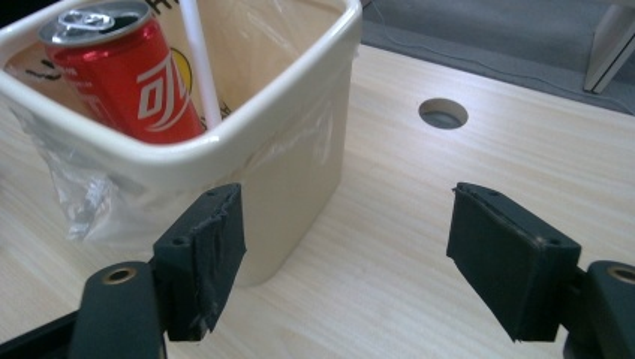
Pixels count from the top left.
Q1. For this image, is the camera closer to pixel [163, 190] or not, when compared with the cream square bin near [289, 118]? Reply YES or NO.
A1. YES.

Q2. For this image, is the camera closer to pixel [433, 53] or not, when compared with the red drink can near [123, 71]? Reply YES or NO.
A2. NO.

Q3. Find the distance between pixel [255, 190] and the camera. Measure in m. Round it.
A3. 0.15 metres.

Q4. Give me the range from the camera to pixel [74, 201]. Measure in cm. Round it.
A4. 18 centimetres.

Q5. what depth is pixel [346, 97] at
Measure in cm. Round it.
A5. 21 centimetres.

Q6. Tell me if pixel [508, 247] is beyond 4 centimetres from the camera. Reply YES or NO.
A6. YES.

